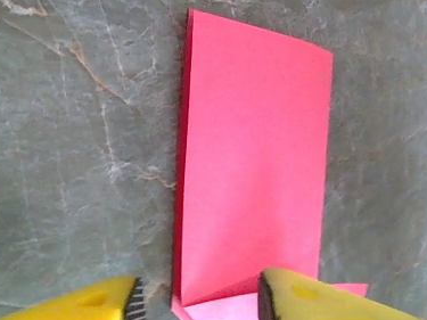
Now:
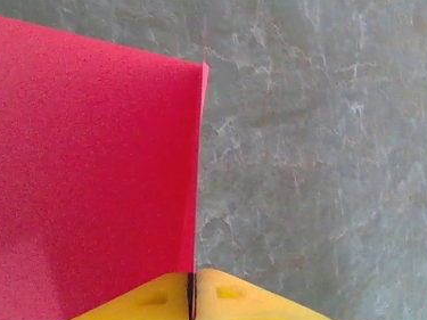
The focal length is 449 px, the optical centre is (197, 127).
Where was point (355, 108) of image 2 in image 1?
[424, 7]
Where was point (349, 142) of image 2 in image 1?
[418, 42]
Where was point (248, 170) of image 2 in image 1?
[333, 53]
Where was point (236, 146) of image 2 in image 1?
[322, 26]
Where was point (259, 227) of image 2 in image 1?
[342, 114]
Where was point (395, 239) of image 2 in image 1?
out of view
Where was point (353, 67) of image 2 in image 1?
out of view
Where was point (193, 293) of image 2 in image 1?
on the gripper
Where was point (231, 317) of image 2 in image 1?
on the gripper
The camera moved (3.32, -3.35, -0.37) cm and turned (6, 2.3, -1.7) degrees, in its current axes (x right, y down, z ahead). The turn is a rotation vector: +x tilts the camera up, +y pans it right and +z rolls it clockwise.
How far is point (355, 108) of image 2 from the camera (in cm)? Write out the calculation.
In image 1: (424, 7)
Lens distortion: small
Without the rotation = (424, 7) rotated by (-6, -2.3, 1.7) degrees = (400, 64)
Shift in x = 400 - 355 = 45 px
Pixels from centre = 400 - 197 = 203 px
Depth = (focal length * move right - pixels from centre * move ahead) / shift = (449 * 3.32 - 203 * (-0.37)) / 45 = (1490.68 - (-75.11)) / 45 = 1565.79 / 45 = 34.8 cm
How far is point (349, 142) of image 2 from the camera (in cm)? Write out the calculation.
In image 1: (418, 42)
Lens distortion: small
Without the rotation = (418, 42) rotated by (-6, -2.3, 1.7) degrees = (395, 97)
Shift in x = 395 - 349 = 46 px
Pixels from centre = 395 - 197 = 198 px
Depth = (focal length * move right - pixels from centre * move ahead) / shift = (449 * 3.32 - 198 * (-0.37)) / 46 = (1490.68 - (-73.26)) / 46 = 1563.94 / 46 = 34.0 cm
